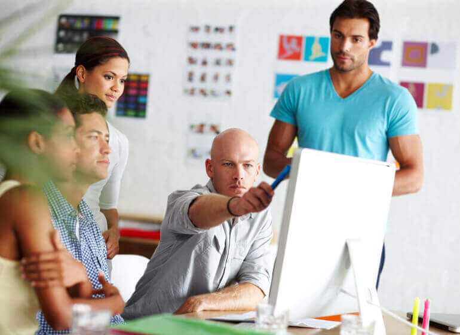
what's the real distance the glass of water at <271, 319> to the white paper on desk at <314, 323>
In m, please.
Approximately 0.6 m.
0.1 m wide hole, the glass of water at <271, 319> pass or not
Yes.
